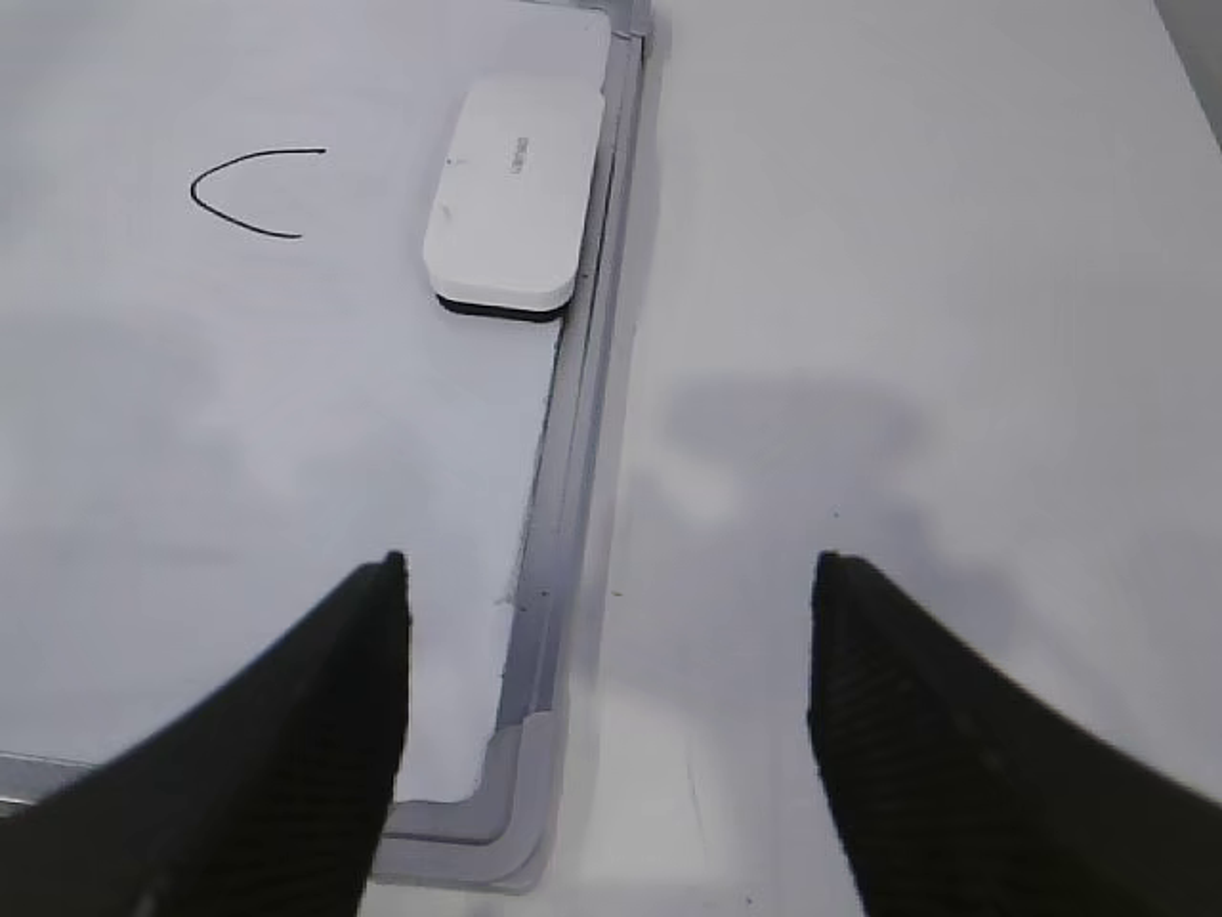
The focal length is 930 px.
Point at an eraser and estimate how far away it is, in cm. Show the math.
Location: (510, 190)
Endpoints: (440, 176), (589, 202)
Size in the image = sqrt((589 - 440)^2 + (202 - 176)^2) = 151 px
Physical size ≈ 6.1 cm
Depth = focal length * physical size / size in the image = 930 * 6.1 / 151 = 37.6 cm
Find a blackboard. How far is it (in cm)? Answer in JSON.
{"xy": [554, 572], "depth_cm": 32.2}
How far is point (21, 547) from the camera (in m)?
0.311
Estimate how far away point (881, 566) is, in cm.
34.4
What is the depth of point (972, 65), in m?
0.525
